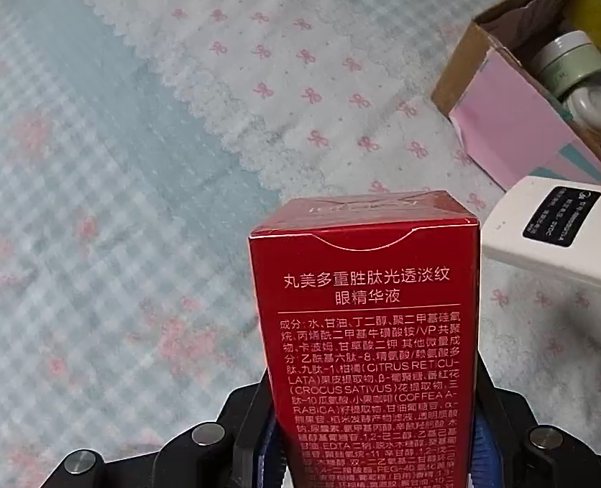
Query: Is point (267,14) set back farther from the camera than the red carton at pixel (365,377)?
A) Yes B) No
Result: A
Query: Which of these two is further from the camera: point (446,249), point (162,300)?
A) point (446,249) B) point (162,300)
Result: B
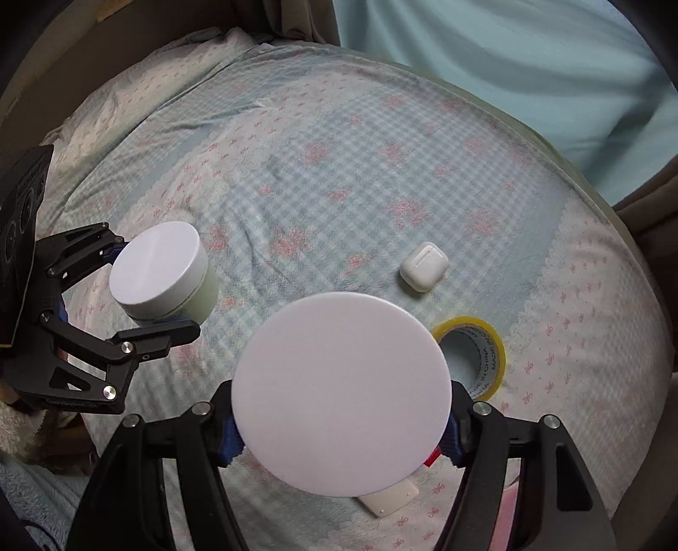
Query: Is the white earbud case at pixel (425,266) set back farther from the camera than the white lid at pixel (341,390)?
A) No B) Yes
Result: B
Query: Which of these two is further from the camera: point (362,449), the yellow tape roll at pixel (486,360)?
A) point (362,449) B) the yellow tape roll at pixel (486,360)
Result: B
